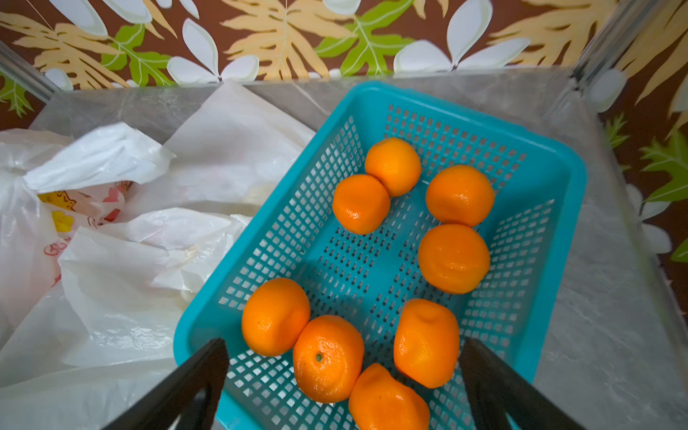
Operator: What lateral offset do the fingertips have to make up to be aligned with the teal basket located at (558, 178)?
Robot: Right by 20.4 cm
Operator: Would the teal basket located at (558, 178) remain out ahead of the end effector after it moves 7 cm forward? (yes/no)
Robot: Yes
